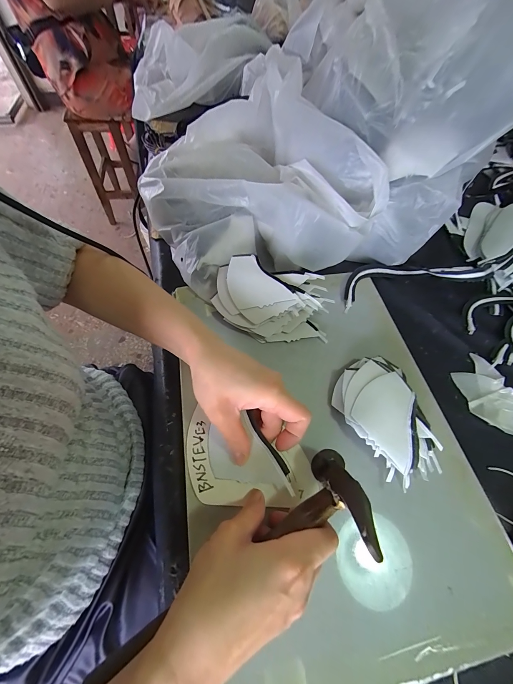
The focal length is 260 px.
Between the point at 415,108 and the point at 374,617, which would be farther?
the point at 415,108

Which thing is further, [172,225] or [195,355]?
[172,225]

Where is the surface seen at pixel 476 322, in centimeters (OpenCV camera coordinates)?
(32.4, -2.9, 38.8)

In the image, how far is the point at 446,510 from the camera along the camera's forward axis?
25.4 centimetres

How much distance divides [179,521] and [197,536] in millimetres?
28

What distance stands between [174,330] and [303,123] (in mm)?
292

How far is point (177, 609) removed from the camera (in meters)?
0.152

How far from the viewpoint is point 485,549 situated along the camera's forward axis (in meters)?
0.239

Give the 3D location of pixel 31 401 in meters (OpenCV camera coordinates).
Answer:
(-0.134, 0.036, 0.158)

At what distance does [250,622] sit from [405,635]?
0.499 ft

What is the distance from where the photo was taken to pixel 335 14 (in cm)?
36.6

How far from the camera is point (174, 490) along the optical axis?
258mm

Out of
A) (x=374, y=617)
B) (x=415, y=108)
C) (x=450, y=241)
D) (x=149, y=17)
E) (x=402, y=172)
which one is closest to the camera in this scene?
(x=374, y=617)

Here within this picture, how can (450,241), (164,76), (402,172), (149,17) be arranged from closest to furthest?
1. (402,172)
2. (450,241)
3. (164,76)
4. (149,17)

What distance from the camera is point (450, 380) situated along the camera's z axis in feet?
1.147

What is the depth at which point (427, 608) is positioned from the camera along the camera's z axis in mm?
220

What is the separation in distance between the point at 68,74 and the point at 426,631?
160.9cm

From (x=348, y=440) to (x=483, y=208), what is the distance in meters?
0.604

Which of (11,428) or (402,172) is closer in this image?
(11,428)

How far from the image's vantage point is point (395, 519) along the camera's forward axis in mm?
249

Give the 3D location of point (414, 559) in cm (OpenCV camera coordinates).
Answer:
(14.2, 19.5, 23.6)

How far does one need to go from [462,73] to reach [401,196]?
116 millimetres

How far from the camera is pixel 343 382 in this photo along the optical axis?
0.292 m
